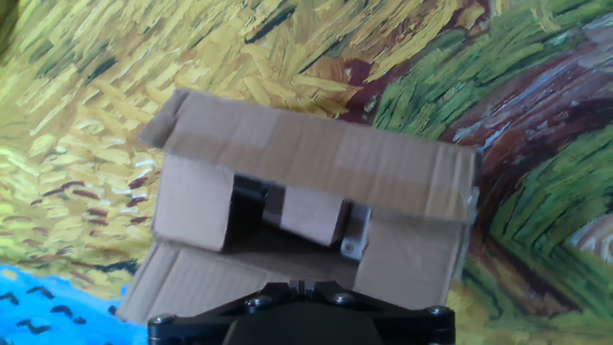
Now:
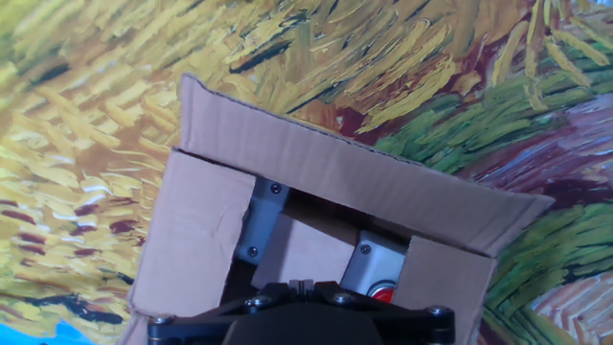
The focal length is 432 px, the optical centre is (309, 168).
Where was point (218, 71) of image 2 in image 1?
[236, 43]
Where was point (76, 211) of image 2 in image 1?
[130, 185]
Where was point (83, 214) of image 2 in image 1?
[136, 187]
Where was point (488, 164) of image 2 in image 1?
[504, 94]
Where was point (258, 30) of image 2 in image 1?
[265, 0]
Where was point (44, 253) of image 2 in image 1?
[107, 224]
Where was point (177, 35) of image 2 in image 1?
[199, 17]
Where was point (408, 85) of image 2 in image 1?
[411, 28]
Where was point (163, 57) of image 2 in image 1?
[189, 39]
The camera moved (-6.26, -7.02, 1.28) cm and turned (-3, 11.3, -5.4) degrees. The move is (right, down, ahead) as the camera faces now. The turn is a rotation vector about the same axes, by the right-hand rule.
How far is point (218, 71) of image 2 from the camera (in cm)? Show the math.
In image 1: (236, 43)
Lens distortion: small
Corrected for the turn = (236, 43) rotated by (3, -11.3, 5.4) degrees = (156, 0)
Shift in y = 0 - 71 = -71 px
Pixels from centre = 0 - 168 = -168 px
Depth = (focal length * move down - pixels from centre * move ahead) / shift = (432 * (-7.02) - (-168) * 1.28) / (-71) = (-3032.64 - (-215.04)) / (-71) = -2817.6 / (-71) = 39.7 cm
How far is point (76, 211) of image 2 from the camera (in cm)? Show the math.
In image 1: (130, 185)
Lens distortion: small
Corrected for the turn = (130, 185) rotated by (3, -11.3, 5.4) degrees = (20, 140)
Shift in y = 140 - 211 = -71 px
Pixels from centre = 140 - 168 = -28 px
Depth = (focal length * move down - pixels from centre * move ahead) / shift = (432 * (-7.02) - (-28) * 1.28) / (-71) = (-3032.64 - (-35.84)) / (-71) = -2996.8 / (-71) = 42.2 cm
